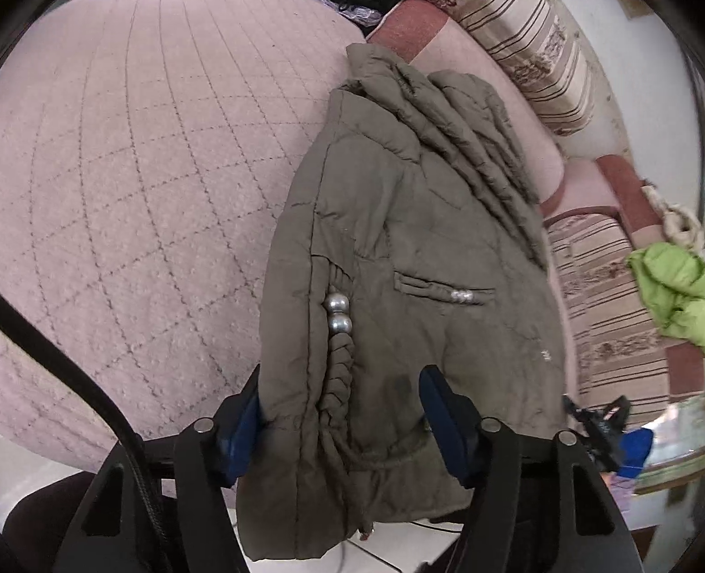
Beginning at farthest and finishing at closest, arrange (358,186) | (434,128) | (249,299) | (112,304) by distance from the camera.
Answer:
(434,128)
(358,186)
(249,299)
(112,304)

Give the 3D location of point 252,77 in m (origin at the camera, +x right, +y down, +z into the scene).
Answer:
(-0.088, -0.188, 0.186)

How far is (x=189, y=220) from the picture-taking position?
12.3cm

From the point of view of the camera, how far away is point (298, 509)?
7.3cm

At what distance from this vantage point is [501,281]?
0.276 meters

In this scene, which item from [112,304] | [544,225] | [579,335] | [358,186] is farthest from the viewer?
[544,225]

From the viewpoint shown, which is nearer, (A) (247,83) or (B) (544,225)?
(A) (247,83)

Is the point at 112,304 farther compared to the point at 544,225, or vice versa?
the point at 544,225

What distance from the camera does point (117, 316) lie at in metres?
0.092

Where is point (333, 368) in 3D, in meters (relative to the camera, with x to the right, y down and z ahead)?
(-0.008, 0.033, 0.108)

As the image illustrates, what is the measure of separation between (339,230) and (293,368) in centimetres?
7.9

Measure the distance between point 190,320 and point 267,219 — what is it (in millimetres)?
72

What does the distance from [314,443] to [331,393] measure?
2.2cm

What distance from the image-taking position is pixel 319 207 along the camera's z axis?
14.0cm

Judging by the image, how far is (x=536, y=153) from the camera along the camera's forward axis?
64.3cm

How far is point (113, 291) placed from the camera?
0.304 ft

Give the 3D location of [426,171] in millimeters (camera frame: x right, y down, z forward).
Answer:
(72, -112, 249)

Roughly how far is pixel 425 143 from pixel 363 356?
0.260 metres

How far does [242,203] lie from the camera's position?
0.146 metres

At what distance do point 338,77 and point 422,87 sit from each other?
0.342 ft

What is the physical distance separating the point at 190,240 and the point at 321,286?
0.072 m

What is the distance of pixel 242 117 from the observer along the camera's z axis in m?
0.165

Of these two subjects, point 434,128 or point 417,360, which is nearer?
point 417,360
